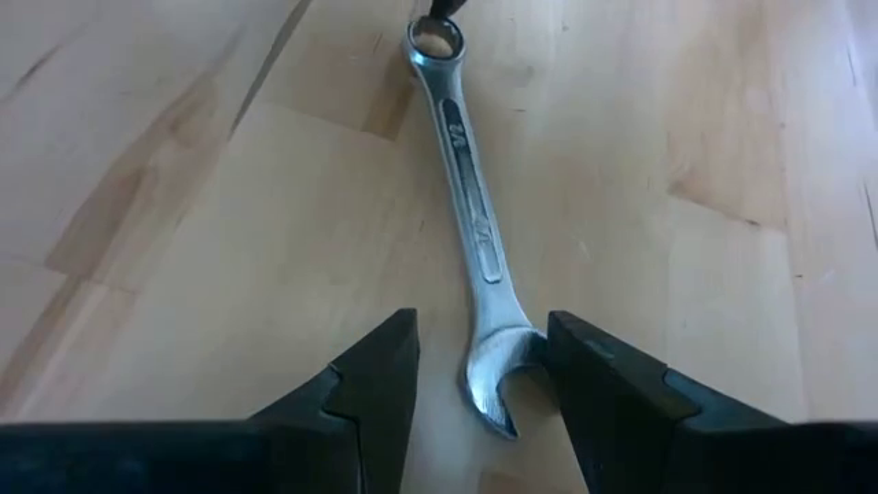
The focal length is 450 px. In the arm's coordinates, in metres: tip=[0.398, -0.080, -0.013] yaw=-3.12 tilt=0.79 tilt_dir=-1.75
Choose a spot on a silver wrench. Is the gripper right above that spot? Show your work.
Silver wrench: at (472, 206)
Spot straight below the gripper: (483, 328)
Gap right in the picture ≈ -0.006 m
Gap up in the picture ≈ 0.025 m
Picture right, in the arm's axes = (cos(yaw), sin(yaw)) = (cos(-3.12), sin(-3.12)) = (-1.000, -0.022)
Picture up, in the arm's axes = (-sin(yaw), cos(yaw)) = (0.022, -1.000)
Move = gap right · picture right + gap up · picture up = -0.006 · (-1.000, -0.022) + 0.025 · (0.022, -1.000) = (0.007, -0.025) m
Goal = tip + move = (0.398, -0.080) + (0.007, -0.025) = (0.405, -0.105) m
Length of the move = √(0.007² + (-0.025)²) = 0.026 m
Lined up (within 0.02 m)? 0.026 ≥ 0.02, so no
